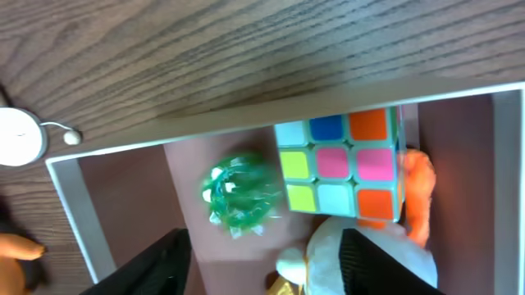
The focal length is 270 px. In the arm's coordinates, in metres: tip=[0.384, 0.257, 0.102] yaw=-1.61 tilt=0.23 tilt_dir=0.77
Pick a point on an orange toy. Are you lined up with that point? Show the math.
Orange toy: pixel (19, 248)
Where the gripper would land: (285, 155)
Gap right in the picture ≈ -0.258 m
Gap up in the picture ≈ -0.109 m
Picture right, in the arm's axes = (cos(yaw), sin(yaw)) = (cos(-1.61), sin(-1.61)) = (-0.039, -0.999)
Picture up, in the arm's axes = (-sin(yaw), cos(yaw)) = (0.999, -0.039)
Move = gap right · picture right + gap up · picture up = -0.258 · (-0.039, -0.999) + (-0.109) · (0.999, -0.039) = (-0.099, 0.262) m
Target = tip + move = (0.384, 0.257) + (-0.099, 0.262) = (0.285, 0.519) m
Length of the move = √((-0.099)² + 0.262²) = 0.280 m
Lined up (within 0.02 m)? 0.280 ≥ 0.02, so no
